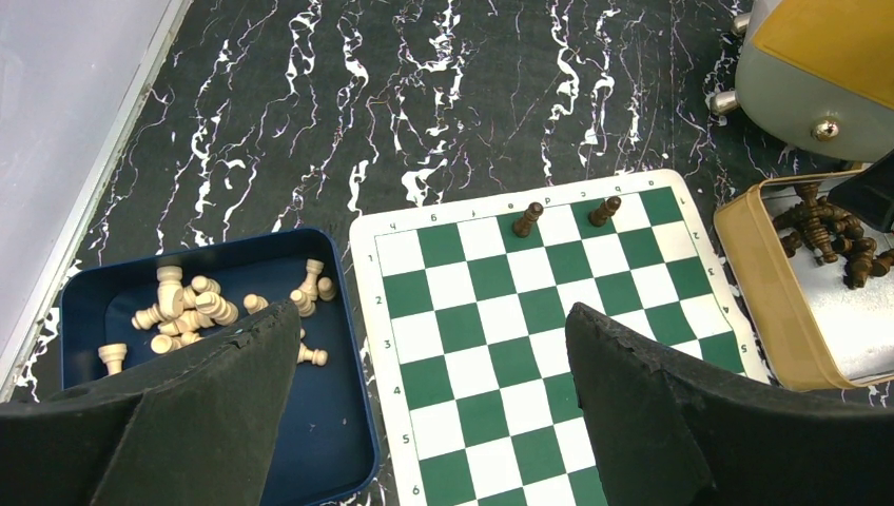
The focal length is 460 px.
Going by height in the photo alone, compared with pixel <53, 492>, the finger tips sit higher.
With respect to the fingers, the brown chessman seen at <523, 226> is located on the right.
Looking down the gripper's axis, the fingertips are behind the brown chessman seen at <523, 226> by 191 millimeters.
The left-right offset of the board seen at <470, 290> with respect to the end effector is 30 millimeters to the right.
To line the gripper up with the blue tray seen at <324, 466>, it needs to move 83 millimeters to the left.
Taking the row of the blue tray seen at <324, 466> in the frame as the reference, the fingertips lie above it.
